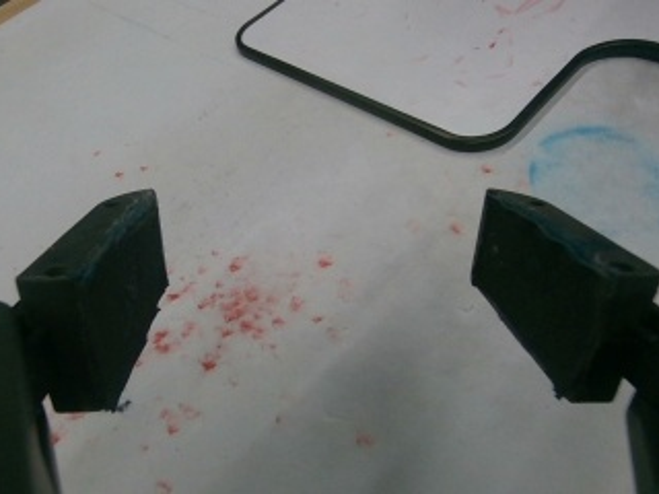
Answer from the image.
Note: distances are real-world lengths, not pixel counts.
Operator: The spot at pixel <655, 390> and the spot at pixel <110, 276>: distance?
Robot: Just about 9.1 cm.
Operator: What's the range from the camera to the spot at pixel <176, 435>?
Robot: I'd say 12.9 cm.
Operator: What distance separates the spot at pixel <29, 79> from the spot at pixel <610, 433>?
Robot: Close to 33.0 cm.
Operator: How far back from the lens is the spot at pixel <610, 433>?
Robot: About 11.5 cm.
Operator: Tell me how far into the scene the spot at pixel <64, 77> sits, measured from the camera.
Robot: 25.6 cm.
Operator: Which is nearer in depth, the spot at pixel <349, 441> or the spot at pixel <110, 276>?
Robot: It looks like the spot at pixel <110, 276> is nearer.
